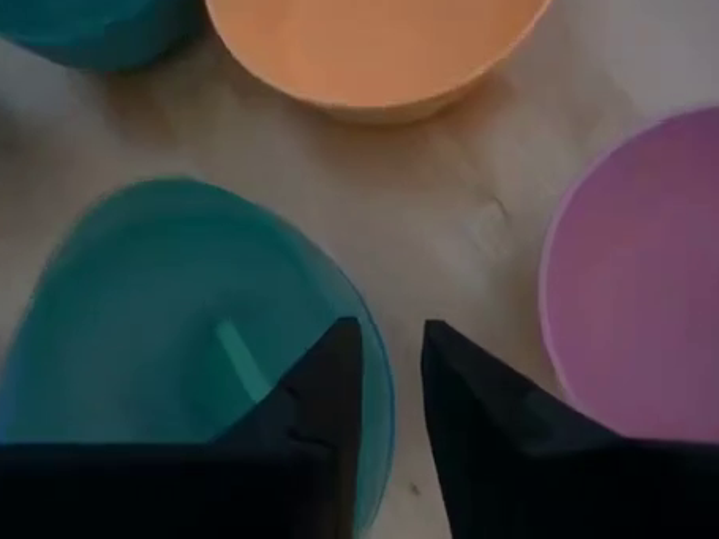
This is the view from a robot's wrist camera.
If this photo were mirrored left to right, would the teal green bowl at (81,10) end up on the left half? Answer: No.
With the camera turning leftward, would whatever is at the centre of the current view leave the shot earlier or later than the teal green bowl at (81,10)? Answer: Earlier.
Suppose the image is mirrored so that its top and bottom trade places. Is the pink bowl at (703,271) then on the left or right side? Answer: Right.
